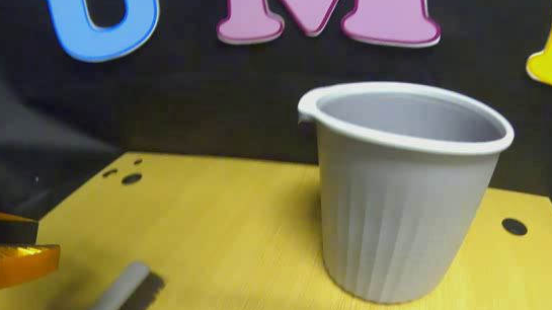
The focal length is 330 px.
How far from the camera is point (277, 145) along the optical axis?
670 mm

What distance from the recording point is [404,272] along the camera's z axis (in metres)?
0.299

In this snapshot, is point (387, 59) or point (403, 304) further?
point (387, 59)

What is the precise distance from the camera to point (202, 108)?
2.167ft

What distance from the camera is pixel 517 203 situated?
0.491m

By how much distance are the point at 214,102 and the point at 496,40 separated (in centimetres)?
52.5

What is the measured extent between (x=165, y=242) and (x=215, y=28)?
1.370ft

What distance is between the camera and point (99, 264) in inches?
17.48

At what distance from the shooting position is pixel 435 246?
0.908ft

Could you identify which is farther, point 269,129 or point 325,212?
point 269,129

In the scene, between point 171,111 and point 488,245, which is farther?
point 171,111

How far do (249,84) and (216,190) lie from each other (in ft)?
0.790

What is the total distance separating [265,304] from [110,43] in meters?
0.629

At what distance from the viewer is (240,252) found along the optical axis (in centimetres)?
45.0

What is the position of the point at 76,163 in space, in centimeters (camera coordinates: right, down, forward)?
(-58.2, 0.0, 82.4)

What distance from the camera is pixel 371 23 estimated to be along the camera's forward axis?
1.439ft

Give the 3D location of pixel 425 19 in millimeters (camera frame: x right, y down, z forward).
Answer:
(212, -237, 404)

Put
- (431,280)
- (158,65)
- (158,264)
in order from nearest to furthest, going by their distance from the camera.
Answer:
(431,280)
(158,264)
(158,65)

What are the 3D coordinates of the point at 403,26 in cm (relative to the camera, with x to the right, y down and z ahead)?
(18.3, -22.6, 42.4)

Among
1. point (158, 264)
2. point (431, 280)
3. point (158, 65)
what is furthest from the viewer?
point (158, 65)

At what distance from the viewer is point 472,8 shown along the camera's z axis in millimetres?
363

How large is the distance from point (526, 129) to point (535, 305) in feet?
1.093

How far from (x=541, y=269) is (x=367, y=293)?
0.294 metres
